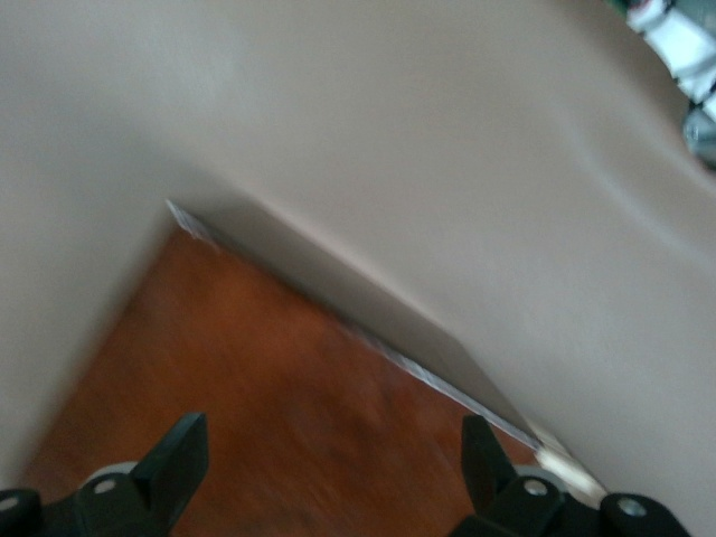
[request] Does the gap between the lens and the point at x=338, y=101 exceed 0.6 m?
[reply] no
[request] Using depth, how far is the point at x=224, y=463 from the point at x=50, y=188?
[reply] 0.334 m
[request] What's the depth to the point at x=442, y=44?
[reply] 0.417 m
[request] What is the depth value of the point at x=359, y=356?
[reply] 0.253 m
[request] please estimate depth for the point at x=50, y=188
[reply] 0.415 m
